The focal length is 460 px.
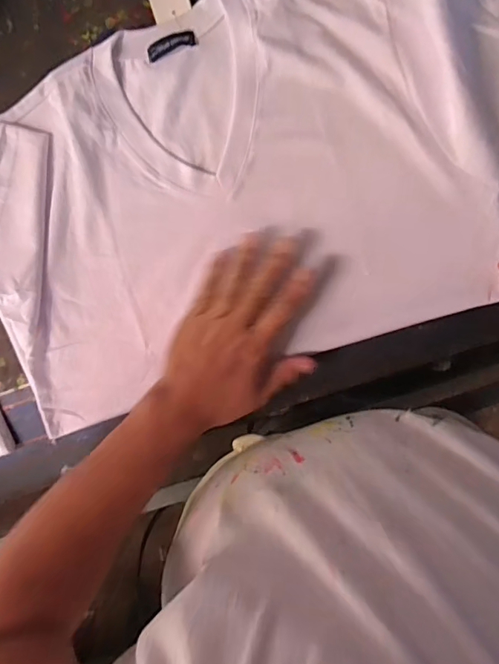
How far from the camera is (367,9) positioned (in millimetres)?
412

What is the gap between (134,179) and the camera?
454 millimetres

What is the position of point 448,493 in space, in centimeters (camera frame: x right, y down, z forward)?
(12.8, 10.2, 30.3)

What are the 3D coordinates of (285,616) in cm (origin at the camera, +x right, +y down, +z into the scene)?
(1.9, 15.4, 26.0)

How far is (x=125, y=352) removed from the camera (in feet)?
1.605

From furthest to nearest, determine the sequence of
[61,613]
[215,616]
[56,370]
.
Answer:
[56,370]
[61,613]
[215,616]

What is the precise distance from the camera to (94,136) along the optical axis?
44.8 centimetres

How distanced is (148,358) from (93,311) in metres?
0.078

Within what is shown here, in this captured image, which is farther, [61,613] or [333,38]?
[333,38]

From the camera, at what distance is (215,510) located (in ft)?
1.261

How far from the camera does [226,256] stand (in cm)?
43.7

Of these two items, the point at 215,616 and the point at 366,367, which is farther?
the point at 366,367

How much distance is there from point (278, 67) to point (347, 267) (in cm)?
20.3

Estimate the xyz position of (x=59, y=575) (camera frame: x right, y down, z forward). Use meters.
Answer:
(-0.152, 0.192, 0.376)

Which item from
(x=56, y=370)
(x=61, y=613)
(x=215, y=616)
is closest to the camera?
(x=215, y=616)

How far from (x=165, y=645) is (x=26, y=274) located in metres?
0.357

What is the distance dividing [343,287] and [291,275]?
67 millimetres

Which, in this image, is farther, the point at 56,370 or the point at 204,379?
the point at 56,370

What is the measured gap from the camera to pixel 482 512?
0.941 feet

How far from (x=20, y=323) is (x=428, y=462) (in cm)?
40.8

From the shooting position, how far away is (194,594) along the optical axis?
29.7 cm

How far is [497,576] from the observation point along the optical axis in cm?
25.0

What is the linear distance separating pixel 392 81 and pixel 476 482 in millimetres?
354
